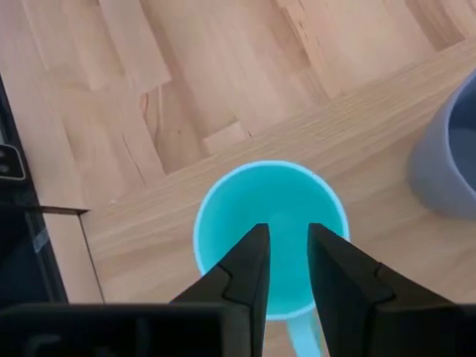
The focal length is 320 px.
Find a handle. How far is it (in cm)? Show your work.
Pixel: (300, 323)
Opposite edges: (290, 339), (315, 333)
Size in pixels = √((315 − 290)² + (339 − 333)²) = 26 px
True size ≈ 1.4 cm
Depth = focal length × true size ÷ size in pixels = 320 × 1.4 ÷ 26 = 17.2 cm
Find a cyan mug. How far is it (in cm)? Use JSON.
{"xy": [270, 192], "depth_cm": 22.6}
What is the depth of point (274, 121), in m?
0.32
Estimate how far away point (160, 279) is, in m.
0.27
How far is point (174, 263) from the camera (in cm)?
27.4
